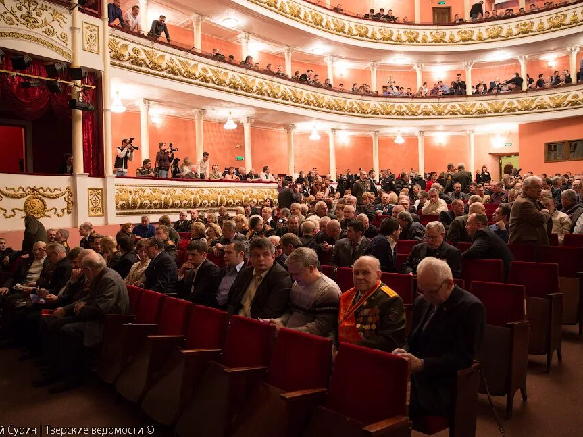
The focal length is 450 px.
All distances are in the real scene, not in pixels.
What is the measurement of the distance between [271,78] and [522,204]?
35.4 feet

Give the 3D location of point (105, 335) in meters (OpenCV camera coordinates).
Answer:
(-1.54, 0.97, 3.79)

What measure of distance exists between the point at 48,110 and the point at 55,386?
6.90m

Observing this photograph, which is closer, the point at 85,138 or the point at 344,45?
the point at 85,138

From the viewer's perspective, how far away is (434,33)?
1777 cm

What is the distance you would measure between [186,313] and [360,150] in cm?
1712

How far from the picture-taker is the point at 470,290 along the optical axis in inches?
132

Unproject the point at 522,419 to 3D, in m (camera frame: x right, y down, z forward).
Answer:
(1.39, 1.21, 2.72)

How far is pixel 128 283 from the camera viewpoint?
4.84 m

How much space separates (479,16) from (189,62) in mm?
12660

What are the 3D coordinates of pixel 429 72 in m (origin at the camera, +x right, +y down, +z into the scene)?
(6.02, -6.37, 19.78)

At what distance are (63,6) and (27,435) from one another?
7893mm

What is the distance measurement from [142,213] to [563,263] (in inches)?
309

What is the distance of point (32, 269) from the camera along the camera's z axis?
538 cm

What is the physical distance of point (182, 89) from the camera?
447 inches

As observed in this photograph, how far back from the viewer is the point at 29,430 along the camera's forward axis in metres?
2.95

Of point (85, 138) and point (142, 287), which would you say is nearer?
point (142, 287)

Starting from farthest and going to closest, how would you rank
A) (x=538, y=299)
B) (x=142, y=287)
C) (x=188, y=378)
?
1. (x=142, y=287)
2. (x=538, y=299)
3. (x=188, y=378)

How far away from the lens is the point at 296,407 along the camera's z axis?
85.1 inches

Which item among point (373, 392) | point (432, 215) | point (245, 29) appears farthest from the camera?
point (245, 29)

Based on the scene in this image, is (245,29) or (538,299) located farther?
(245,29)

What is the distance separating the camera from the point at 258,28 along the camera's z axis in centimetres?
1468

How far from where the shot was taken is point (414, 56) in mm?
18197
